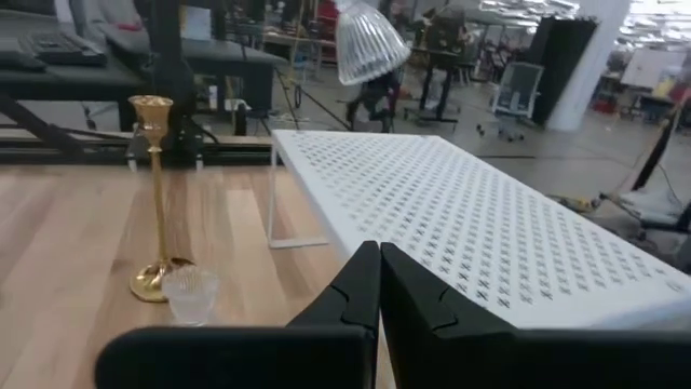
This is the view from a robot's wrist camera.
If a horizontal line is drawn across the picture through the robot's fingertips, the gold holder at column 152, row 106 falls above it.
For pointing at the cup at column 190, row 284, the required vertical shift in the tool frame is down.
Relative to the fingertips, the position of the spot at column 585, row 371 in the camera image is lower.
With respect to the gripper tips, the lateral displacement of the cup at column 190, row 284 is 12.3 cm left.
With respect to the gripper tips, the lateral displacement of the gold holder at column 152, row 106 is 16.9 cm left.
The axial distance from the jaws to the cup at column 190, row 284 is 11.7 cm.
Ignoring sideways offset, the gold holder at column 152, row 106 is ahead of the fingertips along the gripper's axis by 19.6 cm.
